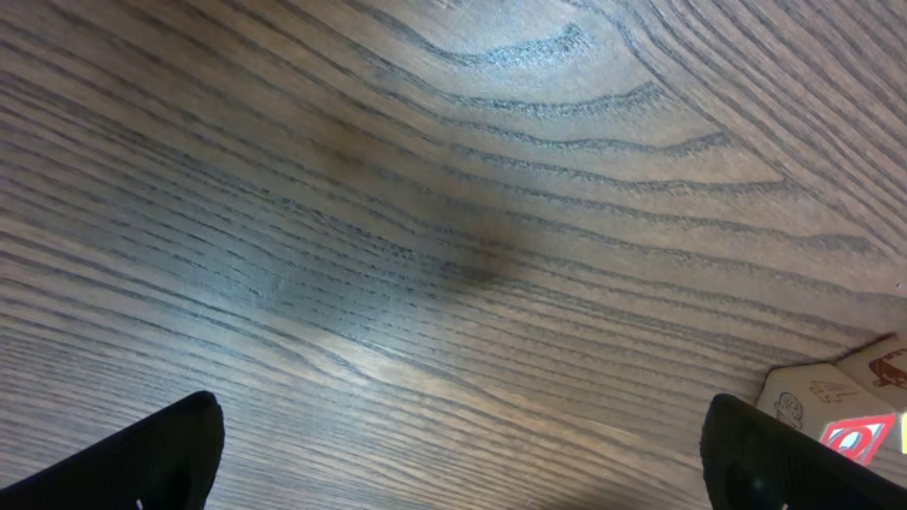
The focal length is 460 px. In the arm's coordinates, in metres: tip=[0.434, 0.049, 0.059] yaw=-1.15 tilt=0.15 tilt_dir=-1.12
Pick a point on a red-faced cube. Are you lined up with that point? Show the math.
Red-faced cube: at (817, 401)
Where the gripper would land: (423, 270)
Offset right in the picture ~ 0.155 m
Offset up in the picture ~ -0.060 m
Picture right, in the arm's axes = (cos(yaw), sin(yaw)) = (cos(-1.15), sin(-1.15)) = (0.408, -0.913)
Picture up, in the arm's axes = (-sin(yaw), cos(yaw)) = (0.913, 0.408)
Move = offset right * picture right + offset up * picture up = 0.155 * (0.408, -0.913) + (-0.060) * (0.913, 0.408) = (0.008, -0.166) m
Goal = tip + move = (0.434, 0.049) + (0.008, -0.166) = (0.442, -0.117) m
Distance to move = sqrt(0.008**2 + (-0.166)**2) = 0.166 m
Lined up (within 0.02 m)? 0.166 >= 0.02, so no
